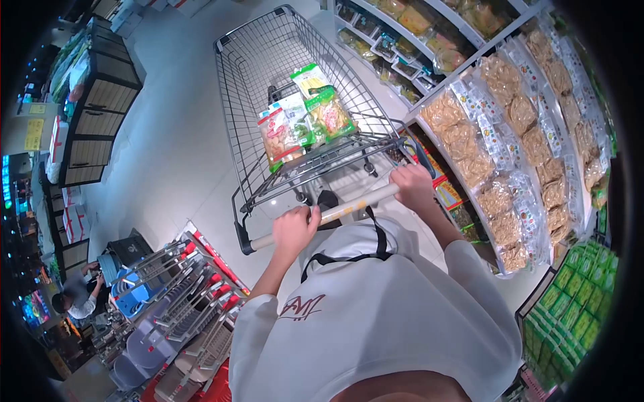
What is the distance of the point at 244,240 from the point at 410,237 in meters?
0.455

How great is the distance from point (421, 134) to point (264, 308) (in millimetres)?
877

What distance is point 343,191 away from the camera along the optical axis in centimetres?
145.3

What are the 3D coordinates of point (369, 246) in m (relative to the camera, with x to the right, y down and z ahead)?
(0.139, 0.097, 0.462)

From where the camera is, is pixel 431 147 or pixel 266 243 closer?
pixel 266 243

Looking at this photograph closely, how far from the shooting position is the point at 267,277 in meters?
0.433

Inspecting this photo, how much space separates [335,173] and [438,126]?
87.2cm

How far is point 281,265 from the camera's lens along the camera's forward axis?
43.2cm

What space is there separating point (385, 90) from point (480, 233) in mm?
1112

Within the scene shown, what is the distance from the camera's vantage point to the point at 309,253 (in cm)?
55.7

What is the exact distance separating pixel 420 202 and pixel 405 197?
0.036 metres

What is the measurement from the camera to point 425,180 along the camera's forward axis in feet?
1.282

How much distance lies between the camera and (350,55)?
1196mm

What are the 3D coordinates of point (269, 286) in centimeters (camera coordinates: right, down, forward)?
(-9.1, 18.0, 42.5)

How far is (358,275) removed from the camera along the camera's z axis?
33.3 centimetres

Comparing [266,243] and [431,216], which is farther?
[266,243]

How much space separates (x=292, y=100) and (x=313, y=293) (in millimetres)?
796

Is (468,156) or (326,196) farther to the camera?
(326,196)

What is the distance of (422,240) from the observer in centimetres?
125.3

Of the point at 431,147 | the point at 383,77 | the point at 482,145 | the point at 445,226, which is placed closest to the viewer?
the point at 445,226

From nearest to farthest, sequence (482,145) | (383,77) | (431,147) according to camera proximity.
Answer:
(482,145)
(431,147)
(383,77)

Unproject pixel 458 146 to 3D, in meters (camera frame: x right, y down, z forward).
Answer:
(0.447, -0.179, 0.485)

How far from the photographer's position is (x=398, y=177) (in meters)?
0.418
